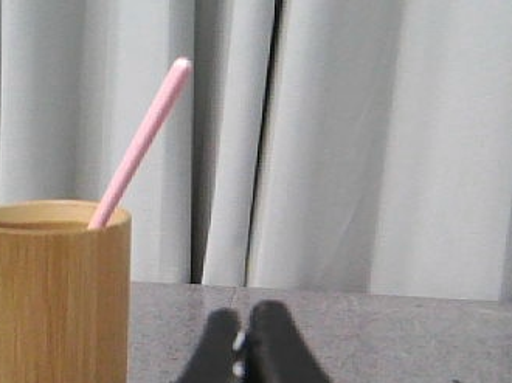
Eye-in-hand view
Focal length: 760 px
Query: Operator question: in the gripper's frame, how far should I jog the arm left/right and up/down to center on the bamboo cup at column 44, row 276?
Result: left 3.9 inches, down 4.3 inches
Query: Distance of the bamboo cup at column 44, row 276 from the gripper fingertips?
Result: 10.3 inches
